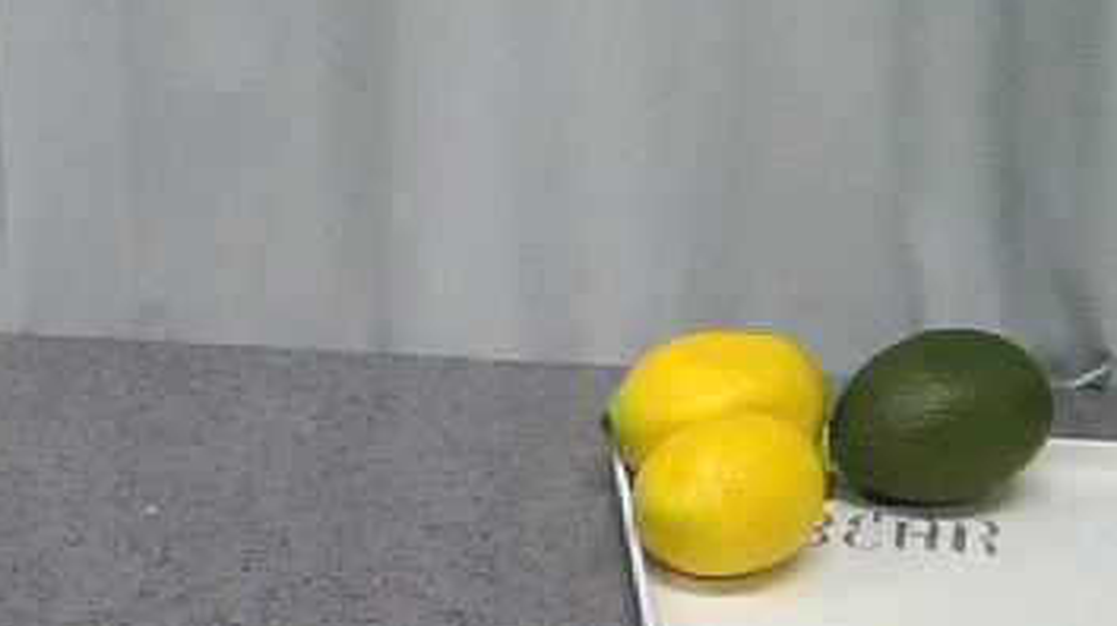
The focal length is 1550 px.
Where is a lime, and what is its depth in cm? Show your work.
Location: (947, 412)
Edge pixels: (941, 330), (941, 504)
Apparent size = 504 - 330 = 174 px
Actual size: about 6.7 cm
Distance from the camera = focal length * actual size / apparent size = 1550 * 6.7 / 174 = 59.7 cm
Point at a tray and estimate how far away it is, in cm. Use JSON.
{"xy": [1033, 602], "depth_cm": 55.0}
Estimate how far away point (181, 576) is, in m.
0.552
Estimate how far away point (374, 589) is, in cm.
54.7
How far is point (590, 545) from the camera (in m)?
0.580
